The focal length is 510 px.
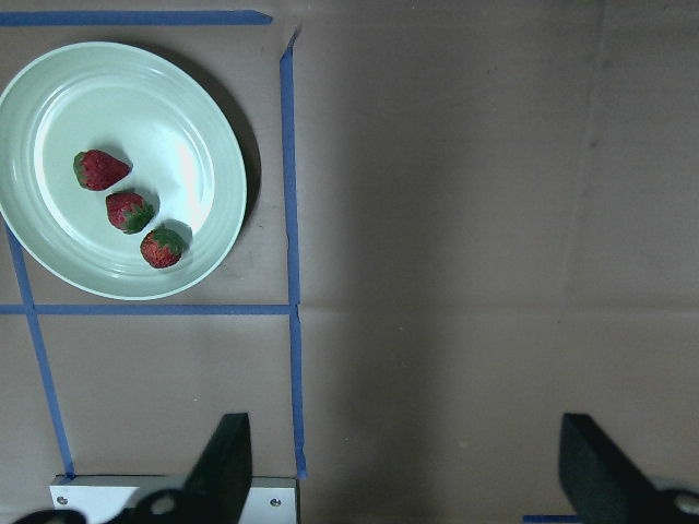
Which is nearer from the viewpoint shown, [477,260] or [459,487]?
[477,260]

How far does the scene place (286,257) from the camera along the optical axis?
0.438 metres

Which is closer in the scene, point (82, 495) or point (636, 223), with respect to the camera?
point (636, 223)

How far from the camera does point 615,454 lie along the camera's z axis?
4.50 inches

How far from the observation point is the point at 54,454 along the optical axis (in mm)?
512

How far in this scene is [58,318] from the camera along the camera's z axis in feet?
1.503

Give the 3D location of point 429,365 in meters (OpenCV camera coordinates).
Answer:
(0.066, 0.097, 0.476)

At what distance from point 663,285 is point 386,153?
0.907 ft

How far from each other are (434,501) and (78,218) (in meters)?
0.437

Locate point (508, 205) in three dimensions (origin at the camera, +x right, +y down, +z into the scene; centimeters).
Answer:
(12.4, -4.7, 42.4)

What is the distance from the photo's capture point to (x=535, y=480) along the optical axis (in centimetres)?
52.4

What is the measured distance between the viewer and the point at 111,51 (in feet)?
1.187

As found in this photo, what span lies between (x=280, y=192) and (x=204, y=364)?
0.180 metres

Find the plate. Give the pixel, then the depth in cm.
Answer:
(208, 120), 38.6 cm

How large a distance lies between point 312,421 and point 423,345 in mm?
134

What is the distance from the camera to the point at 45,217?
16.16 inches

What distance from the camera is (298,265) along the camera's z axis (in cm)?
44.1

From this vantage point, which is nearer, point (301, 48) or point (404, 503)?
point (301, 48)
